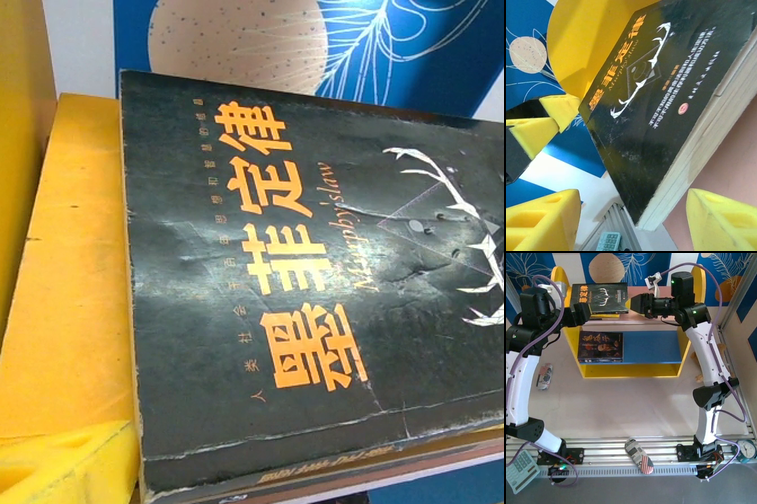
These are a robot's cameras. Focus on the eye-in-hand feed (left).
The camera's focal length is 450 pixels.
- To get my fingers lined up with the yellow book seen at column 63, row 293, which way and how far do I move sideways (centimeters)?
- 7.4 cm left.
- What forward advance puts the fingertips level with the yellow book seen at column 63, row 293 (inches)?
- 1.7 in.
